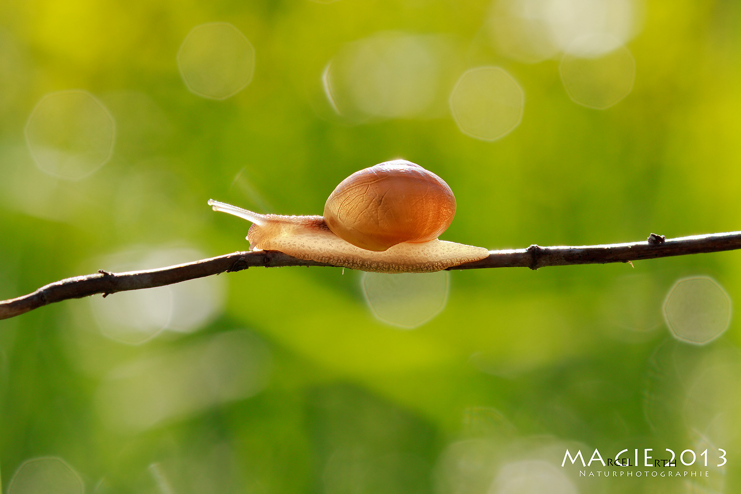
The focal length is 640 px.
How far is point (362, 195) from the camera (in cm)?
9.2
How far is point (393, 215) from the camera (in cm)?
9.1
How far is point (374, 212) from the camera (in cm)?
9.1
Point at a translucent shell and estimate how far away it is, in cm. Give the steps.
Position in the image: (390, 206)
Endpoints: (324, 213), (454, 198)
Span in pixels = √((454 − 324)² + (213 − 198)²) = 131 px
Physical span ≈ 1.9 cm
Depth = focal length × physical span / span in pixels = 640 × 1.9 / 131 = 9.3 cm
